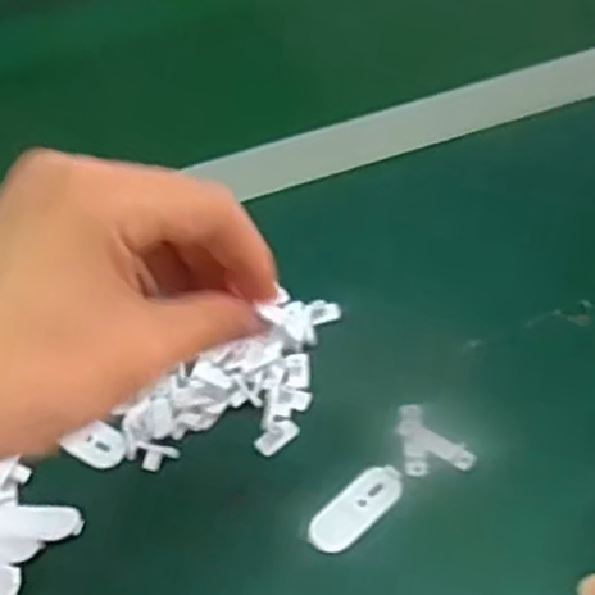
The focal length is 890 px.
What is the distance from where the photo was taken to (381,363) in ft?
1.481

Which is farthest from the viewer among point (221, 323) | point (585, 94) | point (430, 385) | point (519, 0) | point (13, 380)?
point (519, 0)

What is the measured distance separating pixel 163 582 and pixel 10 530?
2.93 inches

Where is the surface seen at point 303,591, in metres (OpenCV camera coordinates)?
(0.002, 0.125, 0.379)

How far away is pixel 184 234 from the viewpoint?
0.267 meters

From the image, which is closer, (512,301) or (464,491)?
(464,491)

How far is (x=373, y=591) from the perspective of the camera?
0.379 m

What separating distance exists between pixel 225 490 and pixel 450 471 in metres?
0.104

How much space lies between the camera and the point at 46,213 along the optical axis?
248 millimetres

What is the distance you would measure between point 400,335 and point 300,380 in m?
0.058

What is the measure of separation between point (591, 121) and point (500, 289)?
0.530 ft

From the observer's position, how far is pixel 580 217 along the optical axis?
50.8cm

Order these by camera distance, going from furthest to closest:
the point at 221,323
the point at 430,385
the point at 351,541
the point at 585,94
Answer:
1. the point at 585,94
2. the point at 430,385
3. the point at 351,541
4. the point at 221,323

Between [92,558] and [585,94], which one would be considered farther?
[585,94]

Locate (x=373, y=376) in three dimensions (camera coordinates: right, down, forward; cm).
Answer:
(3.8, 4.0, 44.7)

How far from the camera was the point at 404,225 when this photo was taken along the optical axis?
50.3 centimetres

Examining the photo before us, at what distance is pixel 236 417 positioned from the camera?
434 millimetres

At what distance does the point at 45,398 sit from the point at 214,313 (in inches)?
2.46

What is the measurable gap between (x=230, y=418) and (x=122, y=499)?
2.48 inches

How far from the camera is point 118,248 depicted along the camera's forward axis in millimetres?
251

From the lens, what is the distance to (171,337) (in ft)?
0.887

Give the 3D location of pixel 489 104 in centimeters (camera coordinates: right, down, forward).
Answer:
(12.4, -12.5, 57.6)

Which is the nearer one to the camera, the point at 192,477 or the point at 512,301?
the point at 192,477
